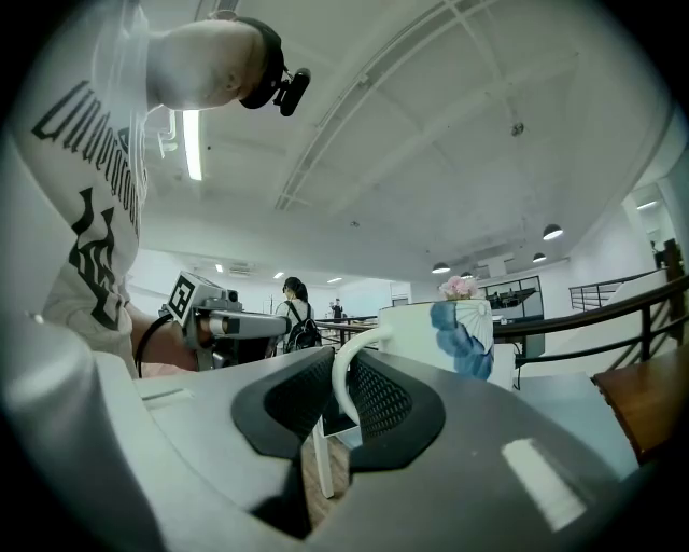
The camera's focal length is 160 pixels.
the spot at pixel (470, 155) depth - 217 centimetres
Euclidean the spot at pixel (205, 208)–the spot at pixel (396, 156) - 380 centimetres
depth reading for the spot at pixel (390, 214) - 404 centimetres
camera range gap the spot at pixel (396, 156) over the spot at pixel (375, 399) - 233 centimetres
